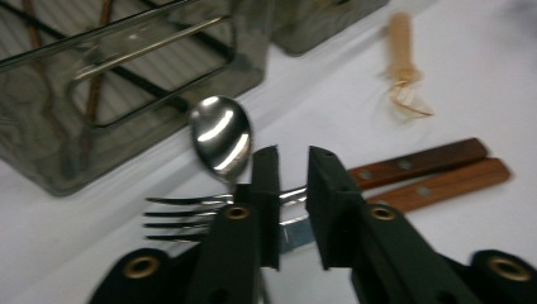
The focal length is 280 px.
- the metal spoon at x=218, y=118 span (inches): 2.0
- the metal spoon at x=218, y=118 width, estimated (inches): 1.3
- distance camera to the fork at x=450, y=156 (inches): 6.6
